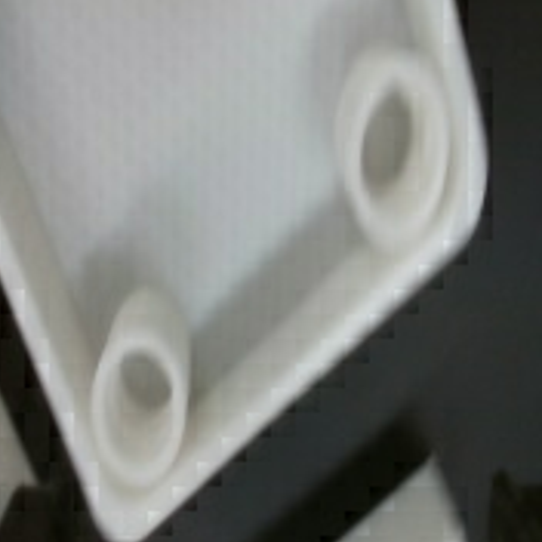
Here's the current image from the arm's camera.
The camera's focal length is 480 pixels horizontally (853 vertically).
From where the camera sits, does the point at [534, 518] lie nearer than the point at [247, 69]? Yes or no?

Yes.

In this picture, how far from the camera is the point at [287, 223] (millimeters)? Just the number.

195

Estimate depth: the point at [112, 121]. (in millimeters) Just the number.

182

